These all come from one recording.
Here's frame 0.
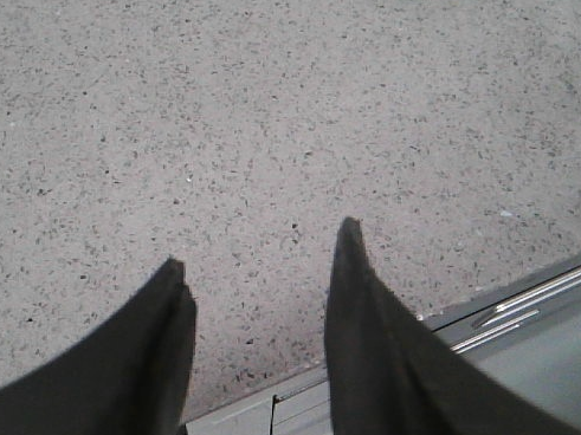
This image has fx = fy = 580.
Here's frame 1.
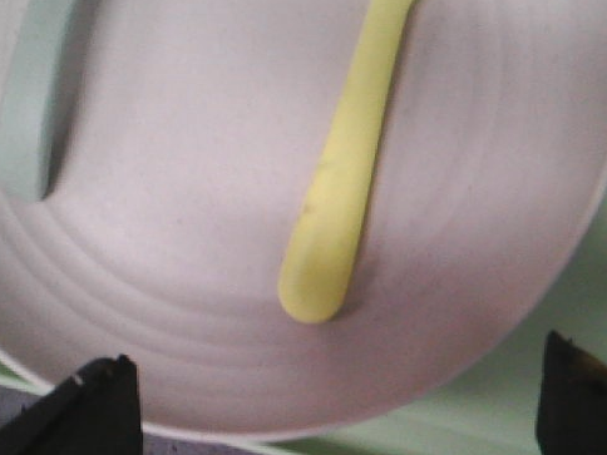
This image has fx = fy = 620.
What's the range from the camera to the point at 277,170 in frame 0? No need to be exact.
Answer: 30 centimeters
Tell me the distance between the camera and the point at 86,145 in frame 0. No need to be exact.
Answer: 30 centimeters
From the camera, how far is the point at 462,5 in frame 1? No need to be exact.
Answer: 21 centimeters
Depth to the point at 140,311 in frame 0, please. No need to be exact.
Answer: 10 centimeters
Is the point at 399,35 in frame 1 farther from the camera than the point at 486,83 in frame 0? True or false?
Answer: false
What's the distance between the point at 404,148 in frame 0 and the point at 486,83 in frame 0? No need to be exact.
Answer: 7 centimeters
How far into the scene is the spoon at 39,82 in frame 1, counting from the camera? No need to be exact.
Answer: 20 centimeters
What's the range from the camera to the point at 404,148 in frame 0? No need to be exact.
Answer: 30 centimeters
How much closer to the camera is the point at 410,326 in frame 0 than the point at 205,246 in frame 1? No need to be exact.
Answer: 12 centimeters
